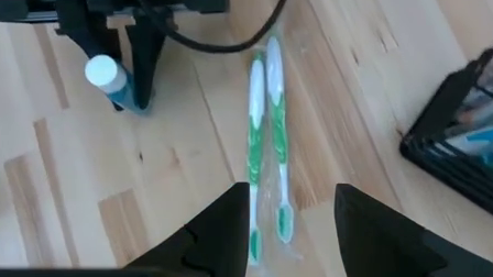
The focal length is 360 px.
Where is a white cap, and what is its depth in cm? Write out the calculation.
Location: (106, 74)
Opposite edges: (95, 85), (117, 63)
Apparent size = √((117 − 95)² + (85 − 63)²) = 31 px
Actual size ≈ 2.2 cm
Distance = focal length × actual size ÷ apparent size = 360 × 2.2 ÷ 31 = 25.5 cm
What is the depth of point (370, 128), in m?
0.303
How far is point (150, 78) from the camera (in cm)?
30.4
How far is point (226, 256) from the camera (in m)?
0.070
